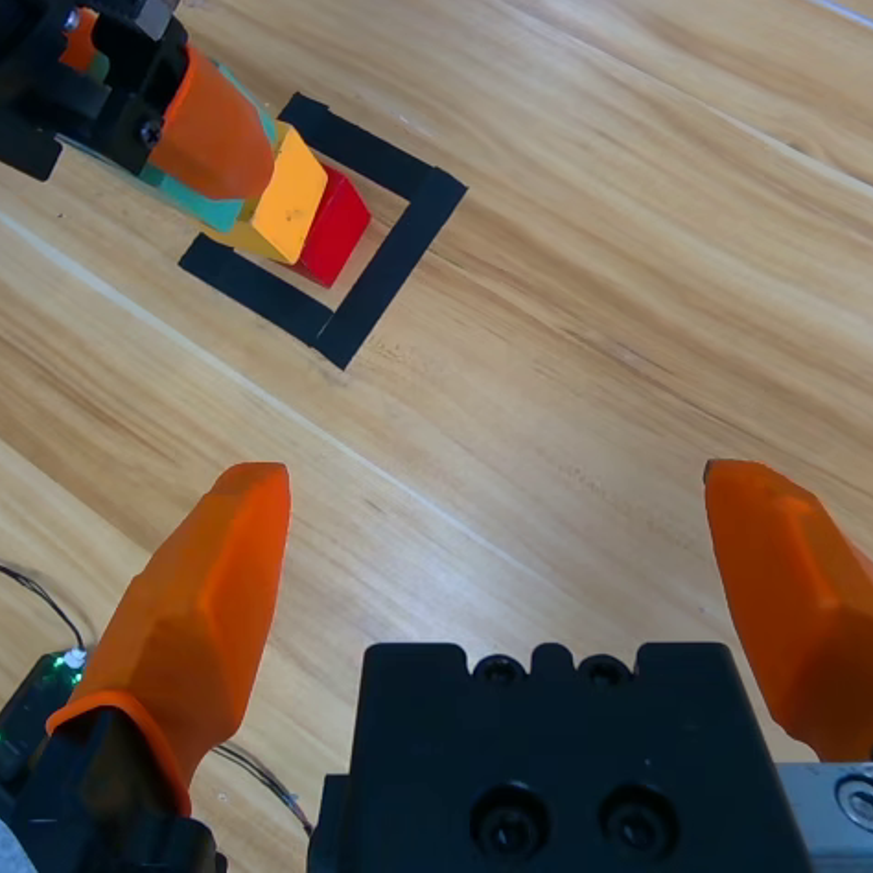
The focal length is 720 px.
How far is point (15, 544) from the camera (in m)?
0.340
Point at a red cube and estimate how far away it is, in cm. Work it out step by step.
Pixel: (345, 218)
Edges: (319, 283), (350, 183)
Apparent span = √((350 - 319)² + (283 - 183)²) = 105 px
True span ≈ 4.5 cm
Depth = focal length · true span / apparent span = 720 · 4.5 / 105 = 30.9 cm
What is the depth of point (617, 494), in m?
0.305
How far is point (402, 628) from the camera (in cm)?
31.0
